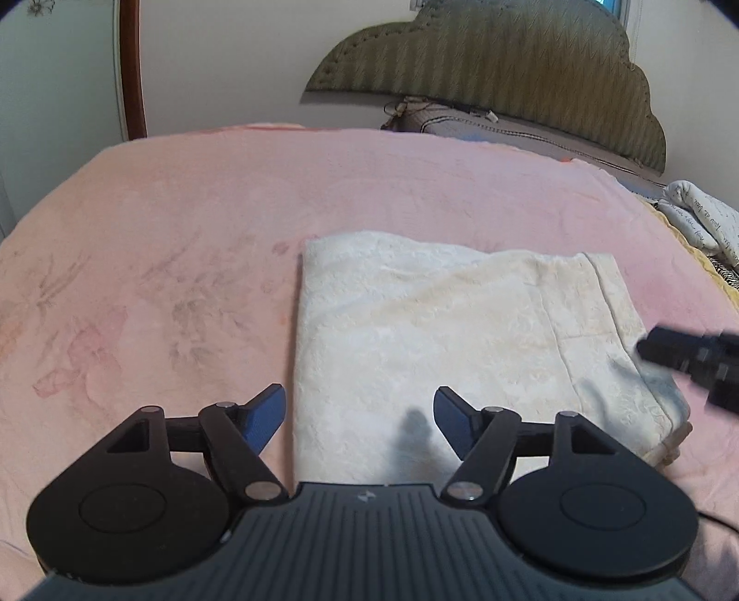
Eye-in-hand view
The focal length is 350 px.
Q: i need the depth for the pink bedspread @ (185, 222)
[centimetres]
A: about 33.4 cm
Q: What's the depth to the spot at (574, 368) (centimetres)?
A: about 23.5 cm
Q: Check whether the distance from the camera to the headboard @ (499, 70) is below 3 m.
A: yes
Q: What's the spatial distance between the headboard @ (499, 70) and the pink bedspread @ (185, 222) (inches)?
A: about 57.9 in
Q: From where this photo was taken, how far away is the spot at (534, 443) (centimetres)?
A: about 9.0 cm
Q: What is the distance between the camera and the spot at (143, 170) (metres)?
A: about 0.422 m
